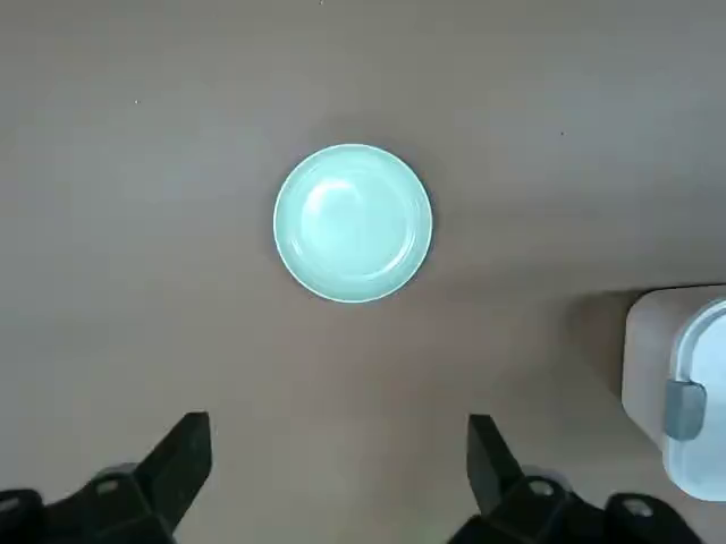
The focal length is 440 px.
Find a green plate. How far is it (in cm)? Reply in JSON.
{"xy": [354, 223], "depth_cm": 56.7}
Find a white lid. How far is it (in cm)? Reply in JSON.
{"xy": [694, 464], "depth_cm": 48.1}
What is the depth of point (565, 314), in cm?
60.3
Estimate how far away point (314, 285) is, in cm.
57.4
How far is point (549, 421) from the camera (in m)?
0.634
